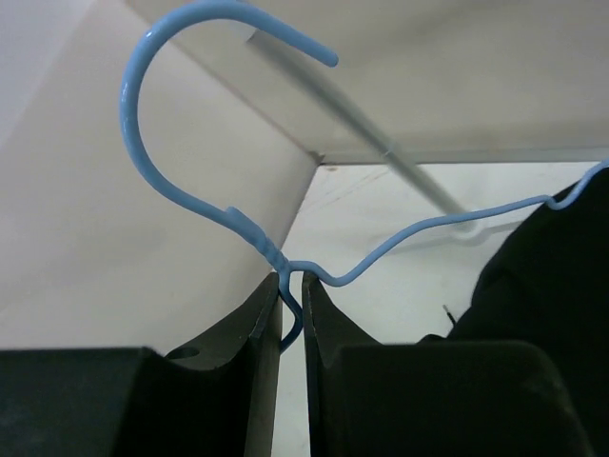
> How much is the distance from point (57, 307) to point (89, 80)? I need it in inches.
16.2in.
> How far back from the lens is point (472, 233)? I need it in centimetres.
54.4cm.
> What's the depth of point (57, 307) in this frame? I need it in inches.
26.6in.
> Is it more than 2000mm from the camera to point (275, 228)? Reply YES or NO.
NO.
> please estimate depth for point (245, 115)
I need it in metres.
0.863m.
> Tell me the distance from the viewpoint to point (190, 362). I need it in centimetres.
6.7cm.
